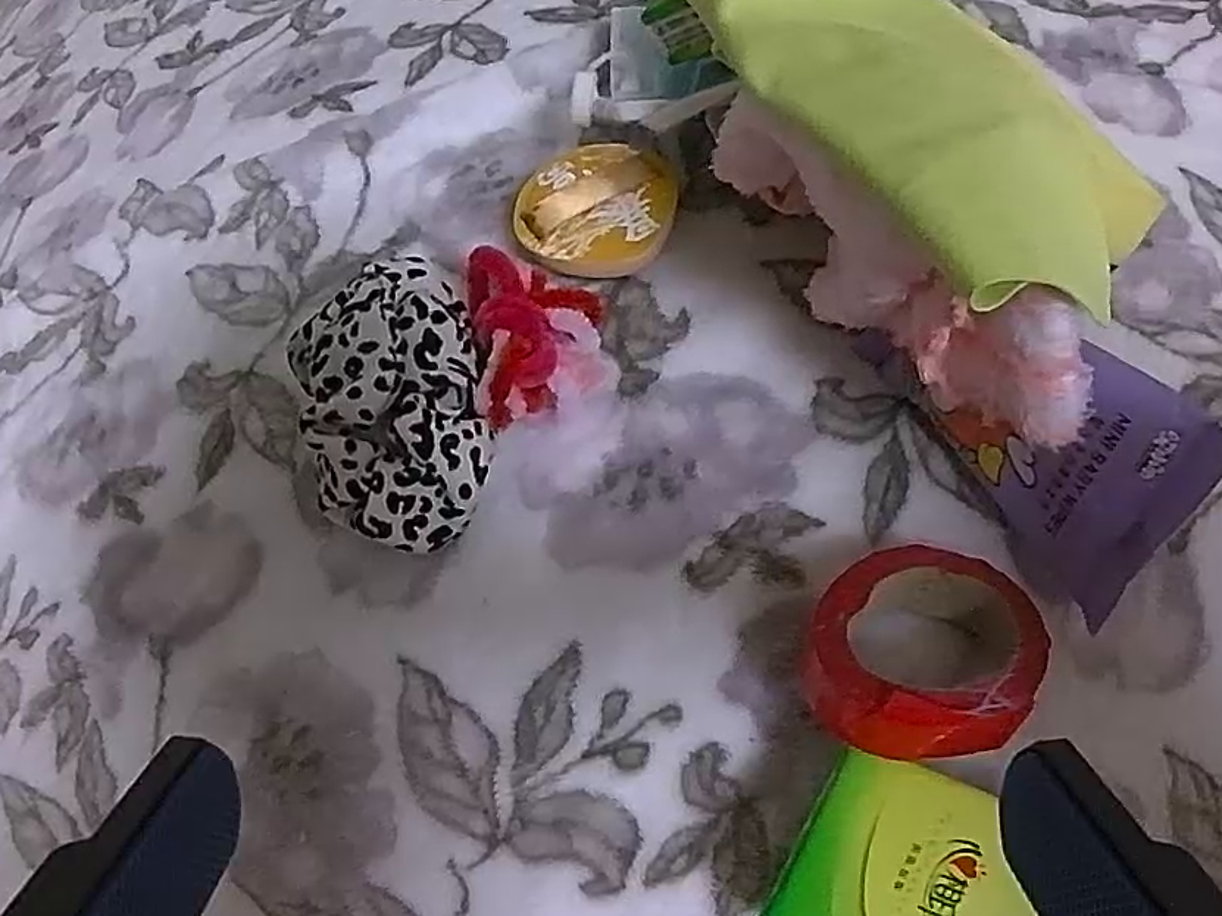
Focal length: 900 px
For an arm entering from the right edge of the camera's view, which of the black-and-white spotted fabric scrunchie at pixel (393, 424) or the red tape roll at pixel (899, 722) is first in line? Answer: The red tape roll.
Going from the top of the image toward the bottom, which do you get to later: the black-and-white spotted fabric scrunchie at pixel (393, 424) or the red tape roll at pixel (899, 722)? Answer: The red tape roll.
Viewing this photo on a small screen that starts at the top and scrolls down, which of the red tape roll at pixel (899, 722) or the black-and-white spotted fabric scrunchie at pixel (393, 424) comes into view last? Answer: The red tape roll.
